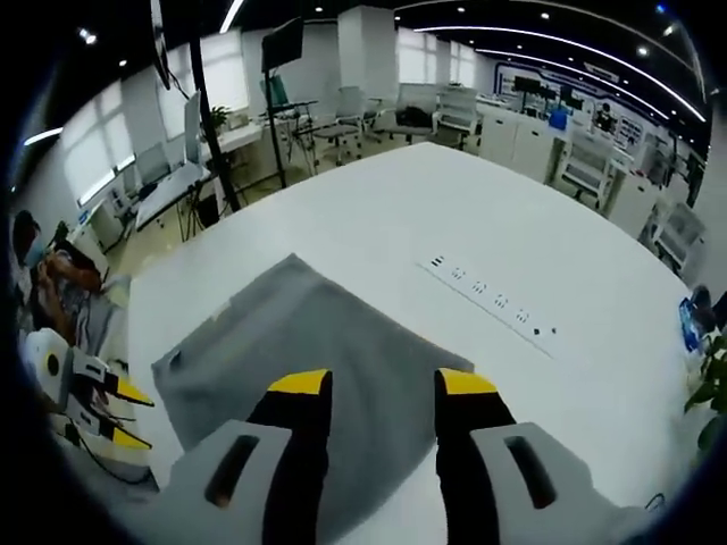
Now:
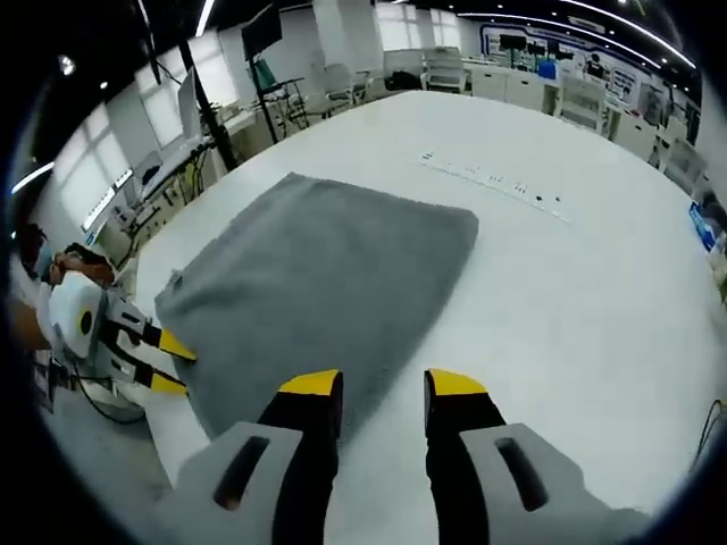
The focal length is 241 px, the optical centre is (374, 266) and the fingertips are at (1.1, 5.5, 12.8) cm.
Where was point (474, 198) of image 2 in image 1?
[475, 329]
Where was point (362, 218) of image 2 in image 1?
[362, 345]
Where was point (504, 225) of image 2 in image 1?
[499, 365]
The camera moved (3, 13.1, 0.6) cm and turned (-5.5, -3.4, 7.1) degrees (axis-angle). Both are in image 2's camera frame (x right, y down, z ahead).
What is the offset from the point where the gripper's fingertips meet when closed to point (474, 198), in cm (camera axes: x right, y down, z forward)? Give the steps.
Same point in image 1: (475, 329)
Lens distortion: too large to triangulate
Estimated depth ~ 28.5 cm
Right of the camera ~ 13.0 cm
Down from the camera ~ -8.9 cm
Offset = (right, down, depth) - fingertips = (13.0, -8.9, 28.5) - (1.1, 5.5, 12.8) = (11.9, -14.4, 15.7) cm
Between the fingers? no
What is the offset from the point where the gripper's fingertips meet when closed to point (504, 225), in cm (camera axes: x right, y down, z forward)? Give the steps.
Same point in image 1: (499, 365)
Lens distortion: too large to triangulate
Estimated depth ~ 24.6 cm
Right of the camera ~ 15.1 cm
Down from the camera ~ -4.8 cm
Offset = (right, down, depth) - fingertips = (15.1, -4.8, 24.6) - (1.1, 5.5, 12.8) = (14.0, -10.3, 11.8) cm
Between the fingers? no
